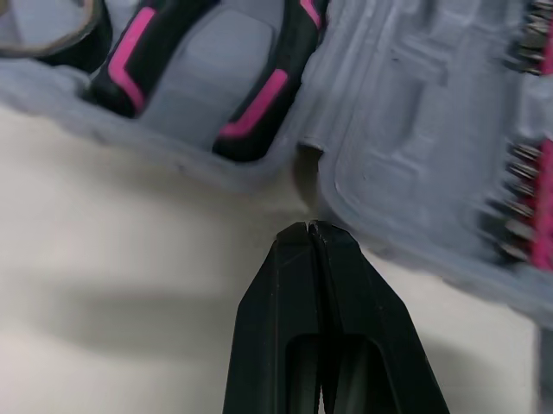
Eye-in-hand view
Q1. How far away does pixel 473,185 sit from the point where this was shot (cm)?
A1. 11.5

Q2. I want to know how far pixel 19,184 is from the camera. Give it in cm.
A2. 9.4

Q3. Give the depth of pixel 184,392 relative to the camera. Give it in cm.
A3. 8.4

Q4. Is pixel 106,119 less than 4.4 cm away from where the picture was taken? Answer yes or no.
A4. no

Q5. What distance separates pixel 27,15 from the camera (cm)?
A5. 10.5

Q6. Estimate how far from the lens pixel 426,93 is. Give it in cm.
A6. 12.2

